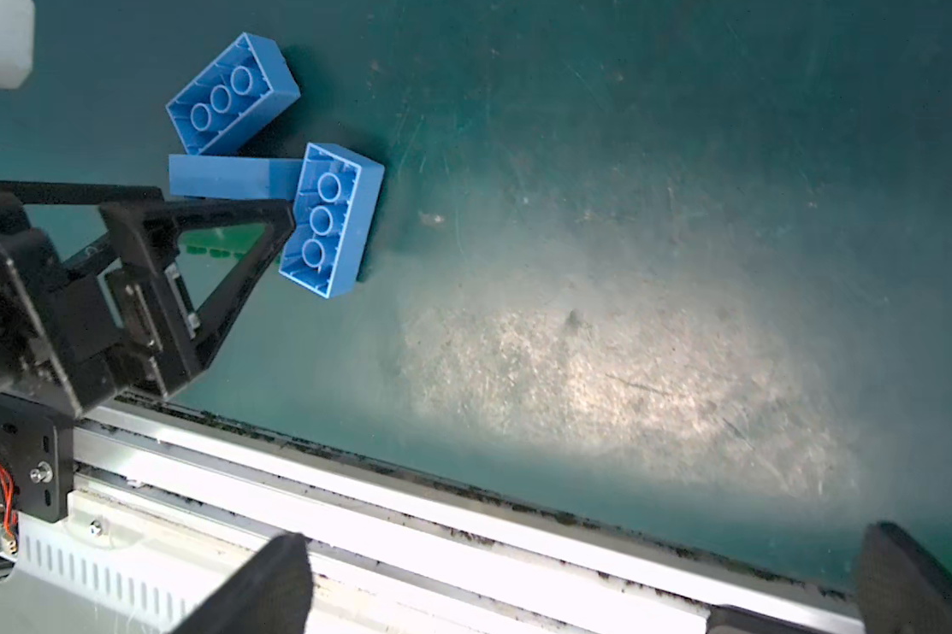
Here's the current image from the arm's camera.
Operator: If the light blue lego located at column 243, row 90 were pushed a little toward the right edge of the frame, would it get farther from the centre?
Robot: no
Operator: To set a cup down as far from the light blue lego located at column 243, row 90 as possible, which side of the image should it go on, left or right?
Robot: right
